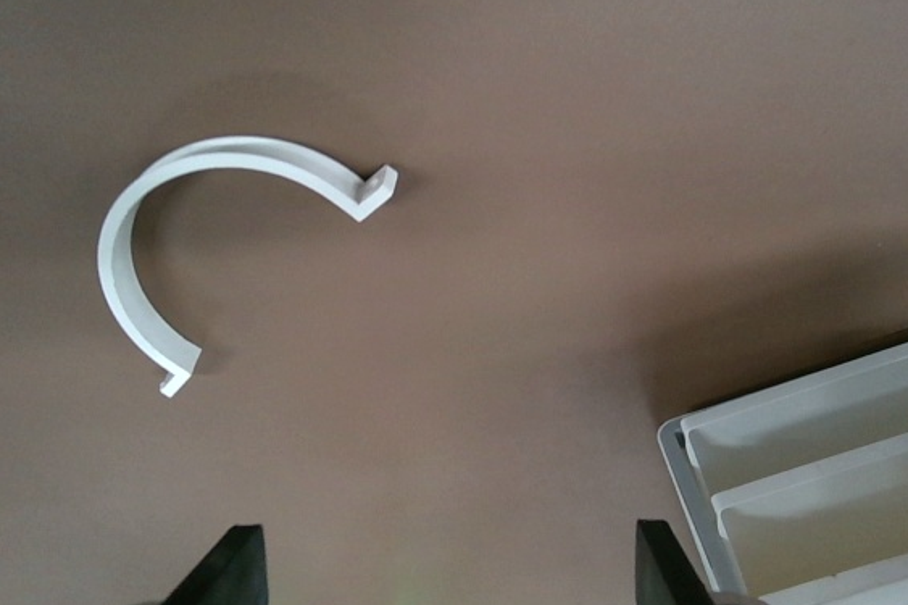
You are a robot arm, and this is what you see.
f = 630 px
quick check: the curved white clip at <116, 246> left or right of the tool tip Left
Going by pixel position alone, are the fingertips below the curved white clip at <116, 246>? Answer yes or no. Yes
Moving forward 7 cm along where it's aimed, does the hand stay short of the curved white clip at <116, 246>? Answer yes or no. Yes
